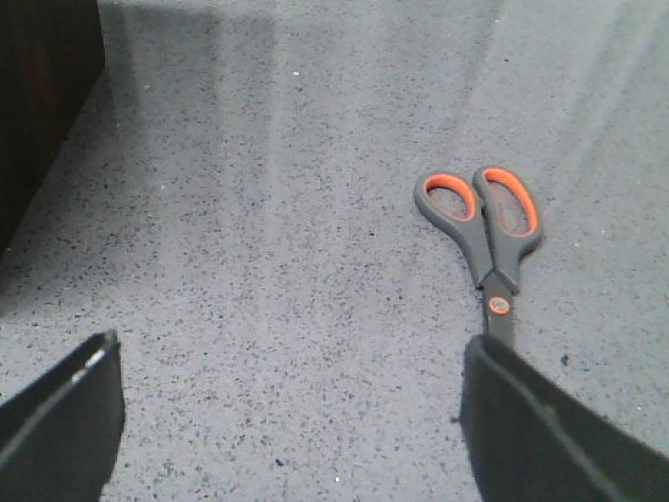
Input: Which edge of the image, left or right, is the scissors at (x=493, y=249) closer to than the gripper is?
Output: right
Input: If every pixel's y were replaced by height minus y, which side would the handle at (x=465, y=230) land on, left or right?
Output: right
